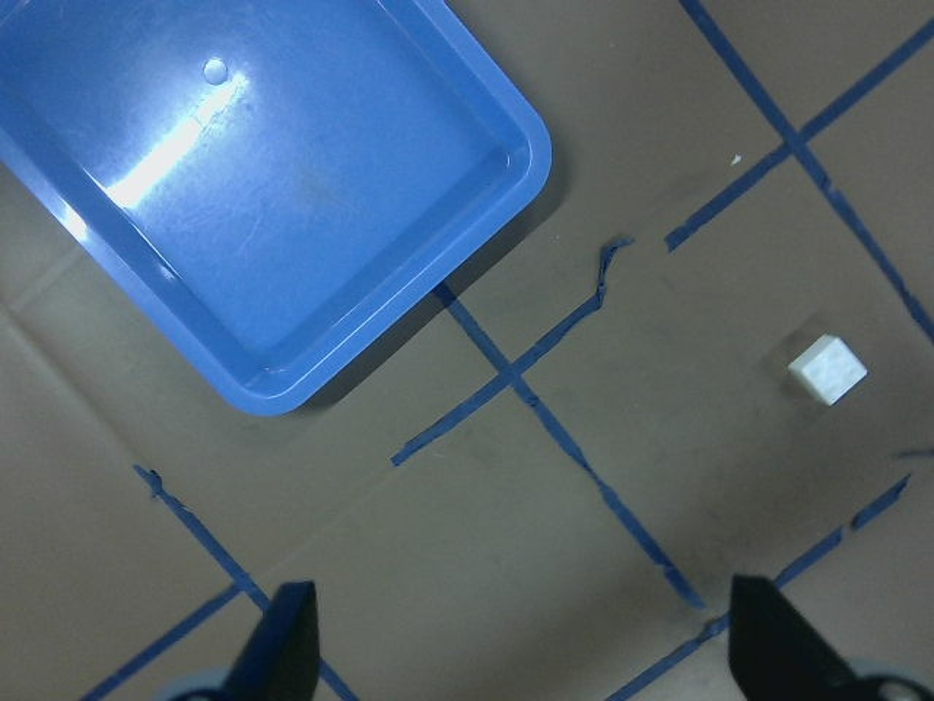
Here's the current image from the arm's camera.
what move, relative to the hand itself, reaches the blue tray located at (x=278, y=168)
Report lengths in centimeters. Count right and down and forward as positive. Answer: -13.9, -14.4, 30.2
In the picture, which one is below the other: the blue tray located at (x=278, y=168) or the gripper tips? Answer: the gripper tips
